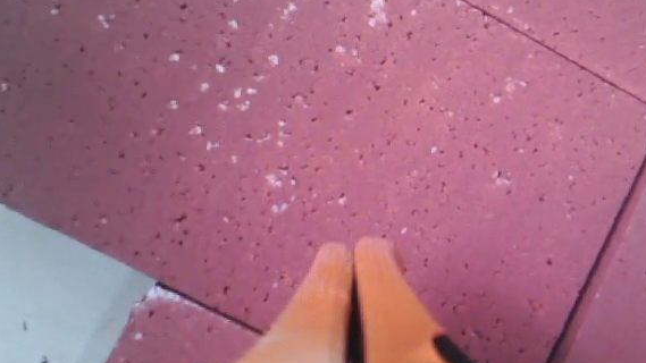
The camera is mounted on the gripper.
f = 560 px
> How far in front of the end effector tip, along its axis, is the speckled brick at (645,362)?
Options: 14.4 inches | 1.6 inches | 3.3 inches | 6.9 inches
1.6 inches
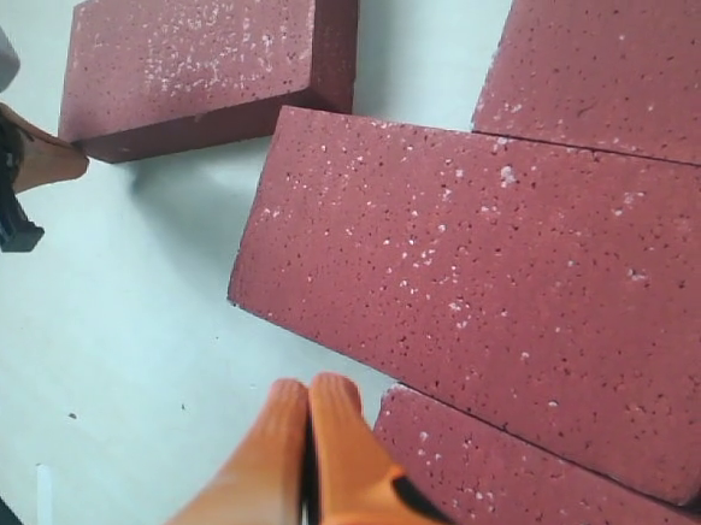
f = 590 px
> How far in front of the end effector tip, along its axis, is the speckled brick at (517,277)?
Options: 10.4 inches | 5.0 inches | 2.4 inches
5.0 inches
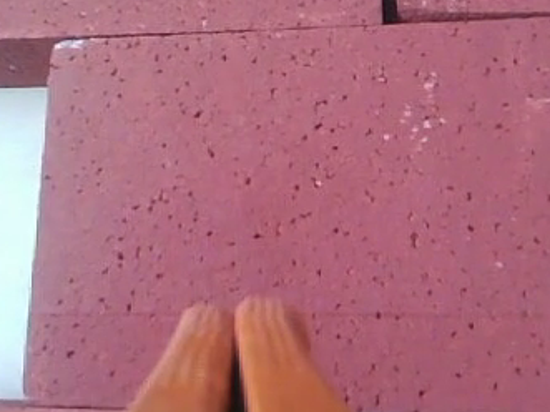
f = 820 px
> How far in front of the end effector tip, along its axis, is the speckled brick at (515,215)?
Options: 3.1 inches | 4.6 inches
4.6 inches
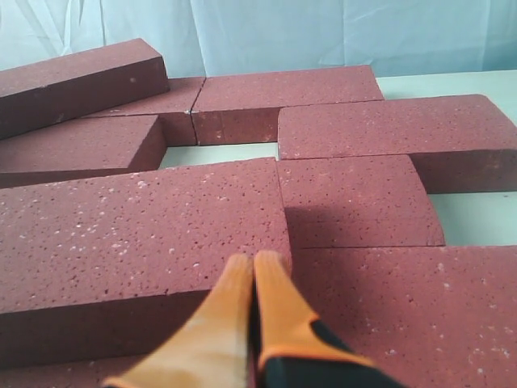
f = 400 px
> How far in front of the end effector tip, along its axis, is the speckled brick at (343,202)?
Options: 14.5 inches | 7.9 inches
7.9 inches
